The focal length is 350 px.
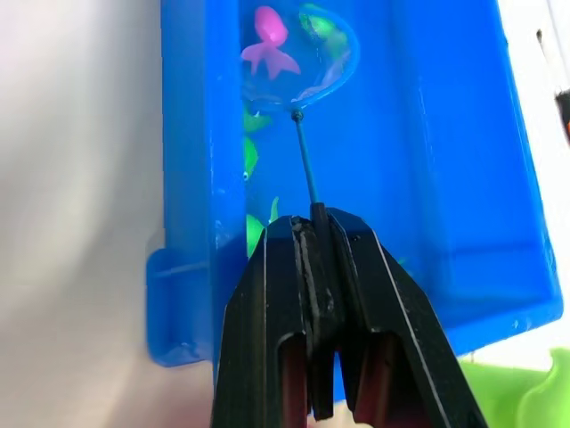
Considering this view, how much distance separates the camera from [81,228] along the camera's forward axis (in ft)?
0.447

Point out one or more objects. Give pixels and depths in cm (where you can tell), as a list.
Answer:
- pink fish [271, 39]: 17.6 cm
- net [302, 152]

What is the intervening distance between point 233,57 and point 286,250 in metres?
0.066

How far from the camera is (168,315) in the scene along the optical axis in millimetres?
142

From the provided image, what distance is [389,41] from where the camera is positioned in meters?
0.248

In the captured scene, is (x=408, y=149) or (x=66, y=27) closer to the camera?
(x=66, y=27)

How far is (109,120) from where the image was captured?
0.492 feet

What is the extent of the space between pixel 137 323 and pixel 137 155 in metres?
0.071

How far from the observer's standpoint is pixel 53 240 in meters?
0.130

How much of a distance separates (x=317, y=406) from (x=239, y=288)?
0.090 feet

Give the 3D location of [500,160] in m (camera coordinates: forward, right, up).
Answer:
(0.208, 0.130, 0.031)

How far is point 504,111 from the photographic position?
206 mm

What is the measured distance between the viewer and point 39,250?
0.127m

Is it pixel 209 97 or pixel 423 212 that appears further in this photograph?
pixel 423 212

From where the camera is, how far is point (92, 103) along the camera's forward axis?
0.481 ft

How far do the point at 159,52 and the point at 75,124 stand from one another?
0.056 meters

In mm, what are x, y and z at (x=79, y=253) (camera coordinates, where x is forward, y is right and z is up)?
(134, -80, -16)

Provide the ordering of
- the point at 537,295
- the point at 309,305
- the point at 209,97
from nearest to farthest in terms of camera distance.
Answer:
the point at 309,305, the point at 209,97, the point at 537,295
